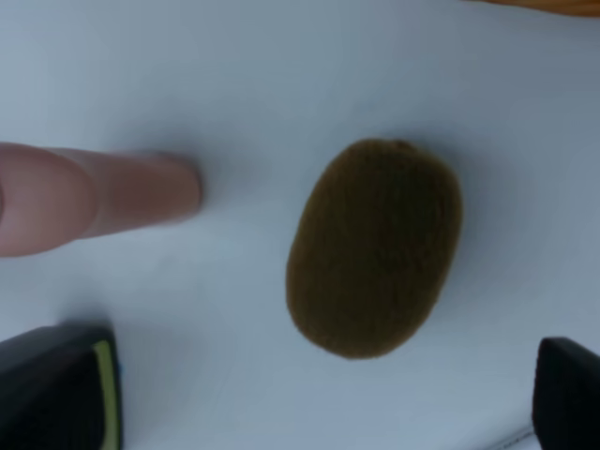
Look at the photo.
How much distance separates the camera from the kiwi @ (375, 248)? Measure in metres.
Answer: 0.182 m
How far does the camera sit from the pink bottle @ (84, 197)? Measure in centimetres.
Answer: 15.0 cm
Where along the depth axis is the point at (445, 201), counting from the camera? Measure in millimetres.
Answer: 185 mm
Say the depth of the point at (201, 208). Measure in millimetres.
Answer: 234 mm
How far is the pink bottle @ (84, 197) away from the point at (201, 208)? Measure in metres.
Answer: 0.085 m
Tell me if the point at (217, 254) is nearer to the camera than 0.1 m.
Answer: no
